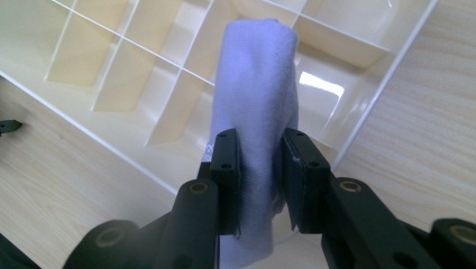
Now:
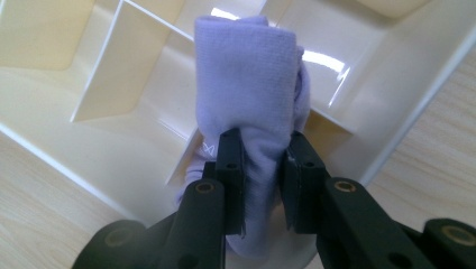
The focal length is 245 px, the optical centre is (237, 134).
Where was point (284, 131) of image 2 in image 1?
moved
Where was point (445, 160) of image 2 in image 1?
[415, 169]
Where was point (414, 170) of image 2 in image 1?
[393, 178]
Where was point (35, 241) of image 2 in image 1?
hidden
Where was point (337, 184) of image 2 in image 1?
on the gripper
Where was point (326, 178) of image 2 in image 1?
on the gripper
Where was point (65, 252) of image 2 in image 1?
hidden
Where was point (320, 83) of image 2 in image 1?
[315, 115]
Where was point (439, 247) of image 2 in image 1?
on the gripper
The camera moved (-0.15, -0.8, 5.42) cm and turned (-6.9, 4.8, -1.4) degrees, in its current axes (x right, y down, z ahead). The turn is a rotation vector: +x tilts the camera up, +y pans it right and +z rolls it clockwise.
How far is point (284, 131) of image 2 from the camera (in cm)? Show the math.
In image 1: it moved, so can't triangulate
Depth by eye ~ 8.9 cm
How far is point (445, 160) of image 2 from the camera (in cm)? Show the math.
In image 1: (415, 169)
Lens distortion: small
Corrected for the turn = (415, 169) rotated by (6.9, -4.8, 1.4) degrees = (383, 142)
Disparity in x = 383 - 445 = -62 px
Pixels from centre = 383 - 237 = 146 px
Depth = (focal length * move right - pixels from centre * move ahead) / disparity = (245 * (-0.15) - 146 * 5.42) / (-62) = (-36.75 - 791.32) / (-62) = -828.07 / (-62) = 13.4 cm
